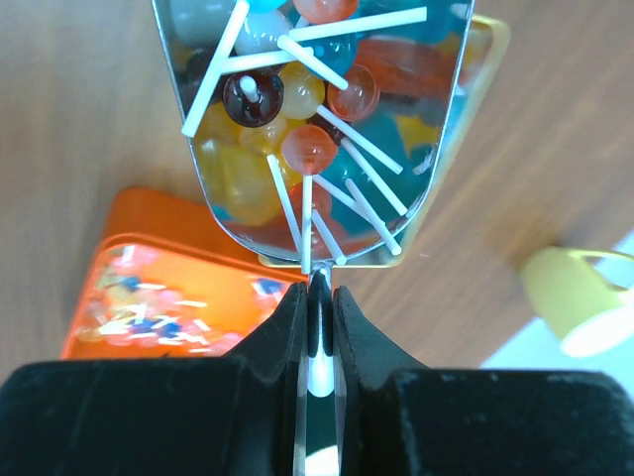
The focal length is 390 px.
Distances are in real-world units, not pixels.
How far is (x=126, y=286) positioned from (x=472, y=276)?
364 millimetres

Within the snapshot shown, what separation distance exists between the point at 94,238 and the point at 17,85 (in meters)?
0.118

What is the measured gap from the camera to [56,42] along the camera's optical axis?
213 mm

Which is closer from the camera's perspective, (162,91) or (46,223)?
(162,91)

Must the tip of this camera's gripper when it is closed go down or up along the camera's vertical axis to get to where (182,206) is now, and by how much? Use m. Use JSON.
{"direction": "up", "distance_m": 0.046}

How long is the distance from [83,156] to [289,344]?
0.244 metres

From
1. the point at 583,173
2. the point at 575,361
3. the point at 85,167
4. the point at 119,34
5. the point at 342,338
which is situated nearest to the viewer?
the point at 342,338

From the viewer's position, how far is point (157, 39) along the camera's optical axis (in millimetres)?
223

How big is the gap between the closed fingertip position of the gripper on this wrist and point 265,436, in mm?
101

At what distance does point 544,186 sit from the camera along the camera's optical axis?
0.381 metres

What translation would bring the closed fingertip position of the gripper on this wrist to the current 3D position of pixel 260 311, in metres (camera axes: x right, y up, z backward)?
(-0.065, -0.051, -0.251)

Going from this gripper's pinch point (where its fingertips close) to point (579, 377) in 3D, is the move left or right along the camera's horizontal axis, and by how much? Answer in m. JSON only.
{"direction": "right", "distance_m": 0.024}

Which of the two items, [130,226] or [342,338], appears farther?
[130,226]

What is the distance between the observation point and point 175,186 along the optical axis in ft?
0.949

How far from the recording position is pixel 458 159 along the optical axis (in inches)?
13.11

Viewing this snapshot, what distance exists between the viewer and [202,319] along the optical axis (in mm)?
389

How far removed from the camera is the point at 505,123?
0.319 m

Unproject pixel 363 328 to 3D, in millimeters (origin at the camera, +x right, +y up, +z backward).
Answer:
(10, -21, -98)

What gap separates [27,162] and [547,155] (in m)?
0.413

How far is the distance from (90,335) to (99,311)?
3.3cm

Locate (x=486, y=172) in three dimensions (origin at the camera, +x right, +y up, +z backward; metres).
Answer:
(0.146, 0.065, -0.351)

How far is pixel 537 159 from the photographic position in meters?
0.354

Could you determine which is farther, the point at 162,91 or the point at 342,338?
the point at 162,91

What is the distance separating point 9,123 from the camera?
23.4cm

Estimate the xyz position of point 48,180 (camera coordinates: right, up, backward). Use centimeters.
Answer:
(-19.0, 4.3, -26.4)

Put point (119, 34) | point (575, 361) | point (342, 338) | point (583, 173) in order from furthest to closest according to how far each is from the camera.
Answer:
point (575, 361) > point (583, 173) > point (119, 34) > point (342, 338)

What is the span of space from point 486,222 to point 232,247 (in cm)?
26.0
